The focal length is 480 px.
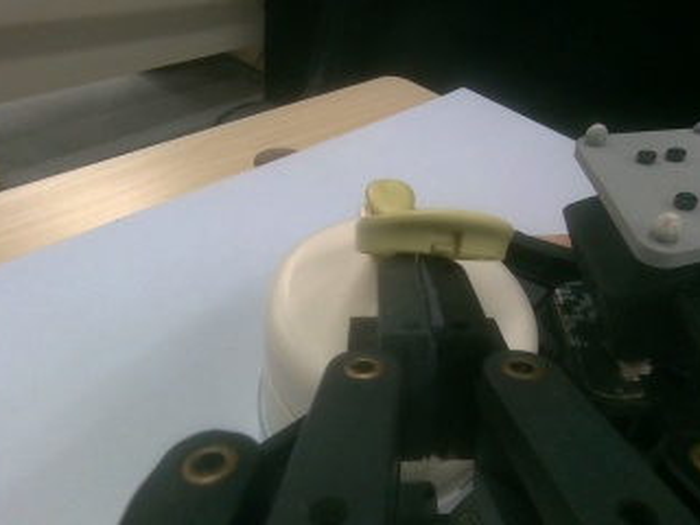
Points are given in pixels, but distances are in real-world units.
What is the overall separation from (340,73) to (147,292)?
1.07 metres

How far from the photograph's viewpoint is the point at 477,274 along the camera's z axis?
13.2 centimetres

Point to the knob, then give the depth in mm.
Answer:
(388,195), 169 mm

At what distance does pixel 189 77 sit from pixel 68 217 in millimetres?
1740

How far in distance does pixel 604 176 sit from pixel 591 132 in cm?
1.9

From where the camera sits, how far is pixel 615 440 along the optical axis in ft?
0.18

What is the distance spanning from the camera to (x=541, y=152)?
0.45 m

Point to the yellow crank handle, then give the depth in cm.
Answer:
(432, 230), 9.8 cm

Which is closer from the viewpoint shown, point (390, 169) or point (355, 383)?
point (355, 383)

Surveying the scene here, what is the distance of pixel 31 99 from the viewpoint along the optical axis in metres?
1.60

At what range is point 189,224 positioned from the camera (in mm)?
315

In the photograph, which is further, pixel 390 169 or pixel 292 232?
pixel 390 169

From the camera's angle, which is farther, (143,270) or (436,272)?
(143,270)

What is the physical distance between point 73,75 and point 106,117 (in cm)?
31.8

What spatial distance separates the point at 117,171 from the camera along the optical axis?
383 mm

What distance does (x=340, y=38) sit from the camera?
3.821 ft

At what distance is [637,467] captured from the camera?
1.99 inches

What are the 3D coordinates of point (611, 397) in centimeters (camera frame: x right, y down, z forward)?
(6.4, 3.3, 11.4)

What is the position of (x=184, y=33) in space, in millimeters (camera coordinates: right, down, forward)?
(-500, -694, 1447)
